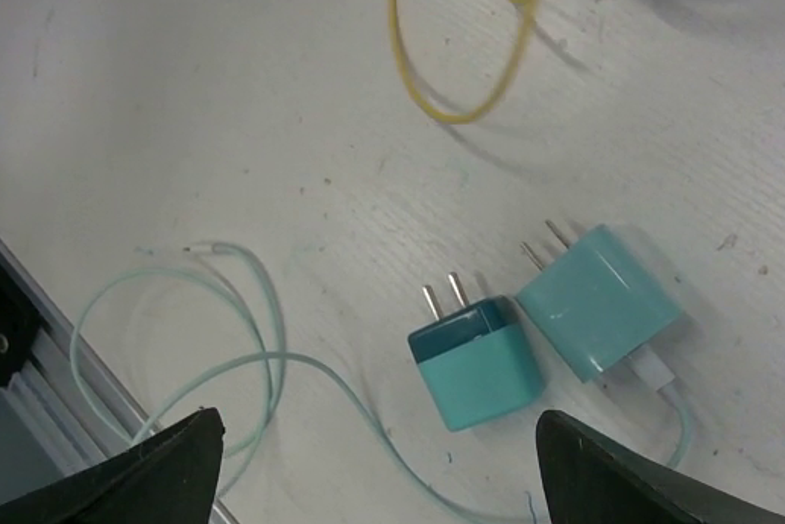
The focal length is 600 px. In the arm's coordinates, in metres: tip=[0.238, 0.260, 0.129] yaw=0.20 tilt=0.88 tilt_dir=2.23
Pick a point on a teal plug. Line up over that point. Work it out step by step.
Teal plug: pixel (474, 357)
Where the gripper would land: (496, 375)
Offset right in the picture ≈ -0.008 m
Offset up in the picture ≈ 0.006 m
Picture right, in the arm's axes = (cos(yaw), sin(yaw)) = (cos(0.20), sin(0.20)) = (0.980, 0.199)
Picture up, in the arm's axes = (-sin(yaw), cos(yaw)) = (-0.199, 0.980)
Move = offset right × picture right + offset up × picture up = -0.008 × (0.980, 0.199) + 0.006 × (-0.199, 0.980) = (-0.009, 0.004) m
Target = tip + move = (0.238, 0.260) + (-0.009, 0.004) = (0.229, 0.264) m
Distance to move = √((-0.009)² + 0.004²) = 0.010 m
Lined up before moving (within 0.02 m)? 0.010 < 0.02, so yes
